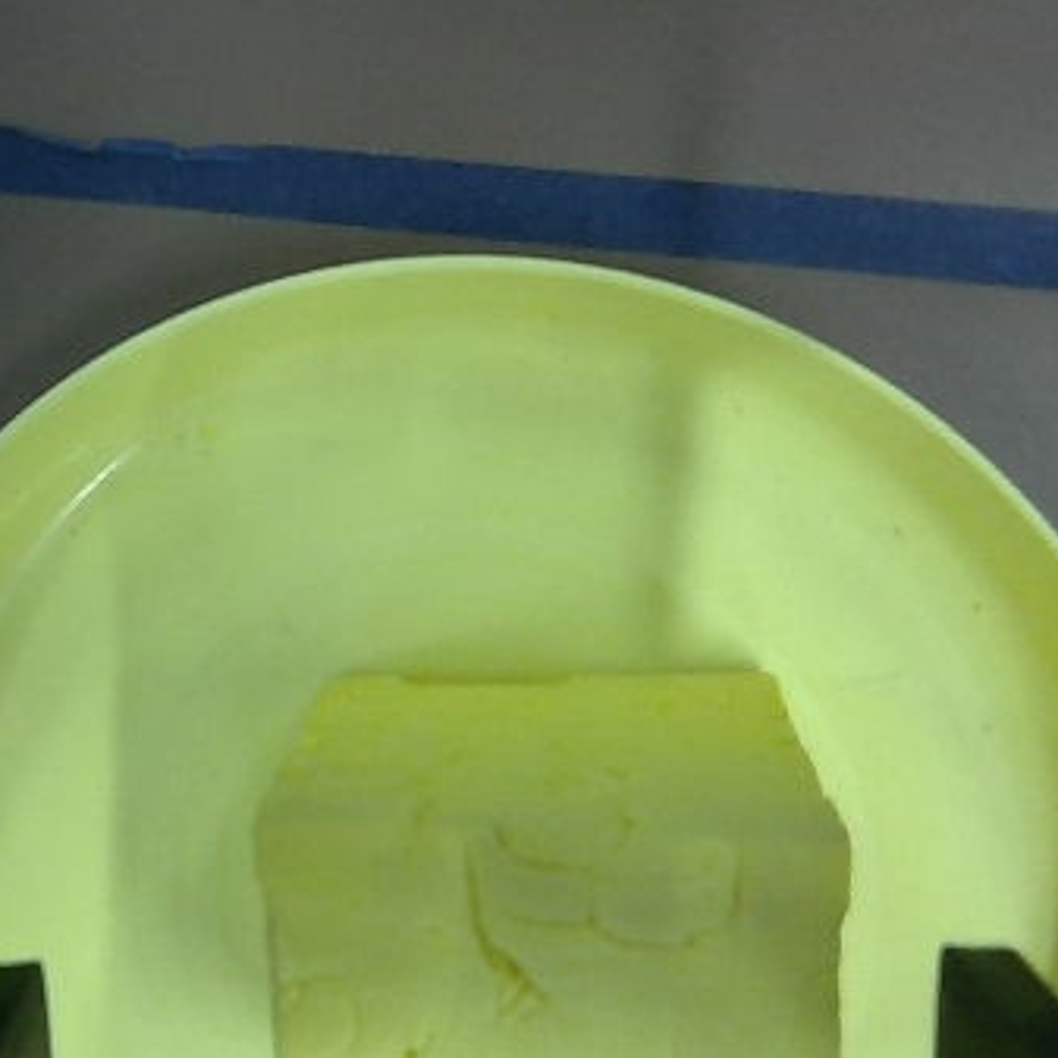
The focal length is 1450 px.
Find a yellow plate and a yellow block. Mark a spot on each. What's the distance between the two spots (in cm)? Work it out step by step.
Yellow plate: pixel (54, 654), depth ~ 22.1 cm
Yellow block: pixel (554, 933), depth ~ 16.7 cm
Difference across the image ~ 7.4 cm
Depth difference = 22.1 - 16.7 = 5.4 cm
Total distance = sqrt(difference across the image**2 + depth difference**2) = sqrt(7.4**2 + 5.4**2) = 9.2 cm
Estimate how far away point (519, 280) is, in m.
0.200
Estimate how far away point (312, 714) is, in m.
0.210
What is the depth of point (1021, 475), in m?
0.205
